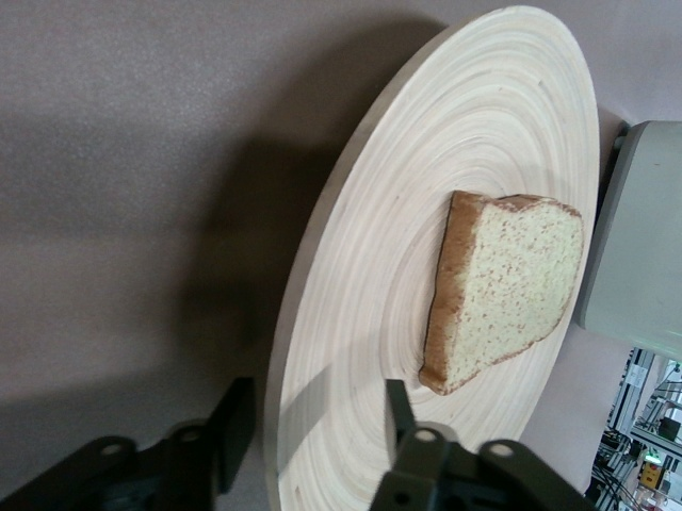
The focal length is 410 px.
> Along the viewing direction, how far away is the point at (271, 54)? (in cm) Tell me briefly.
Depth: 13.8 centimeters.
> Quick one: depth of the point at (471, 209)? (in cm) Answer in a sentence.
Its depth is about 21.4 centimeters.
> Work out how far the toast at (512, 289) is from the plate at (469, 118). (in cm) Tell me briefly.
~11.4 centimeters
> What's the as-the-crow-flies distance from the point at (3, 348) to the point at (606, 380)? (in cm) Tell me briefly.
Looks like 99.6 centimeters.
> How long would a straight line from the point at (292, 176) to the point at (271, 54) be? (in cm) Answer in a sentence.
They're about 4.2 centimeters apart.
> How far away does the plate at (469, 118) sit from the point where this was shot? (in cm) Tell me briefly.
19.5 centimeters, roughly.
